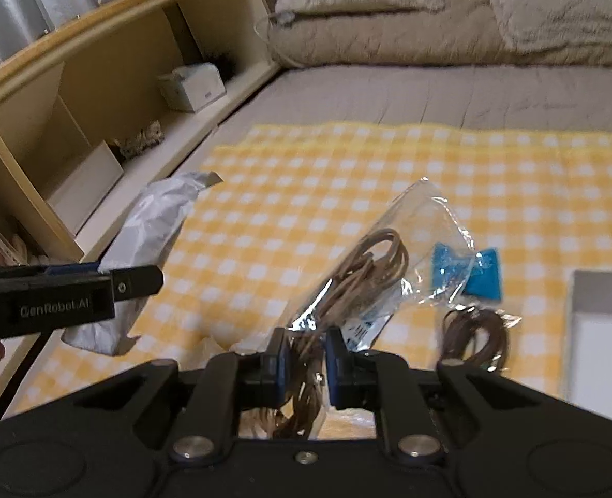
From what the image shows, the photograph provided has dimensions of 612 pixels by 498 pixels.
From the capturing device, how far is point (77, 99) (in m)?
0.631

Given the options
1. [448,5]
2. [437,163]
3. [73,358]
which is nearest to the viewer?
[73,358]

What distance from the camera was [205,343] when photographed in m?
0.341

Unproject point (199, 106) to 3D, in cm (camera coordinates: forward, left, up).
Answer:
(75.7, 22.7, 30.1)

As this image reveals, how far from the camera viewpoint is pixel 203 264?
43.4 centimetres

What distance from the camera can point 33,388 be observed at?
1.141 ft

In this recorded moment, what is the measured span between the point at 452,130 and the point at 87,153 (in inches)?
23.34

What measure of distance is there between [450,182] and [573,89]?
34.6 cm

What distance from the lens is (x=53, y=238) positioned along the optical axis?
0.449 metres

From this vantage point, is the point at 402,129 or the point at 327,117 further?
the point at 327,117

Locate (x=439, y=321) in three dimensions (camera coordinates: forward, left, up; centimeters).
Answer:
(31.0, -11.4, -6.2)

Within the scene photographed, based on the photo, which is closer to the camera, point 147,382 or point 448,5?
point 147,382

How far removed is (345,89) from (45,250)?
1.986ft

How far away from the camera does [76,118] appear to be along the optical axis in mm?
633

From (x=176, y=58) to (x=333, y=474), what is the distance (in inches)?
41.53

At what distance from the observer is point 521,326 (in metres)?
0.277

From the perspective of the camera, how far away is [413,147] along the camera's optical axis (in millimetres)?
494

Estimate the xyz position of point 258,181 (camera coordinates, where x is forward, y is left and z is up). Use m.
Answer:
(0.532, 0.067, 0.095)

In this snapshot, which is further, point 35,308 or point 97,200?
point 97,200

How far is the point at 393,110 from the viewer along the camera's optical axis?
589 millimetres

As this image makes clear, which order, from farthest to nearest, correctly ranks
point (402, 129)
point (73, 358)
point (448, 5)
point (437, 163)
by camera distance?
point (448, 5), point (402, 129), point (437, 163), point (73, 358)

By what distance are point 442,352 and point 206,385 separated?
246 mm

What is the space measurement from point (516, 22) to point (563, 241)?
1.707 feet
